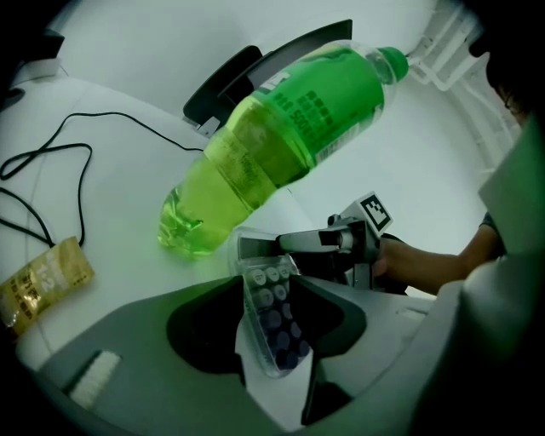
Is the surface at column 278, row 231 nearer to the camera than the green plastic bottle @ column 281, row 144, or the other way round? Answer in JSON. Answer: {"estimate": "green plastic bottle @ column 281, row 144"}
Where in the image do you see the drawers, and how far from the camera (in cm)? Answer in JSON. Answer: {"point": null, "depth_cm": null}
